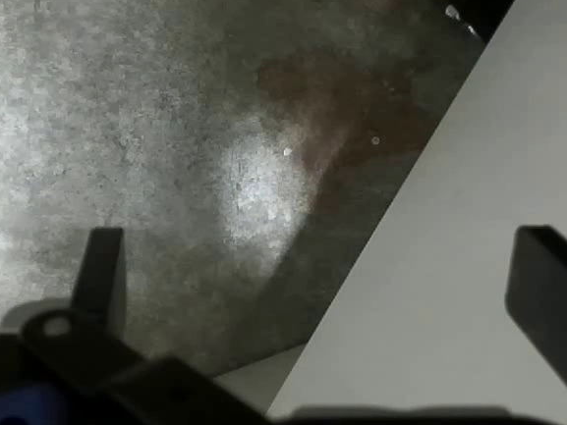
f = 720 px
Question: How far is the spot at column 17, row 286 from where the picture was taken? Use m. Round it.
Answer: 0.91 meters

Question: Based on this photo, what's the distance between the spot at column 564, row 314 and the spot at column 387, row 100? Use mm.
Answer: 857 millimeters

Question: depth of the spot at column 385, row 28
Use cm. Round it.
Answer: 98 centimeters

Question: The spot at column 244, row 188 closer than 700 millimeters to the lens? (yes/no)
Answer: no

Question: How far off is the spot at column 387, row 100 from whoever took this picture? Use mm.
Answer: 984 millimeters

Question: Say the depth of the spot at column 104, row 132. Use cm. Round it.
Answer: 93 centimeters

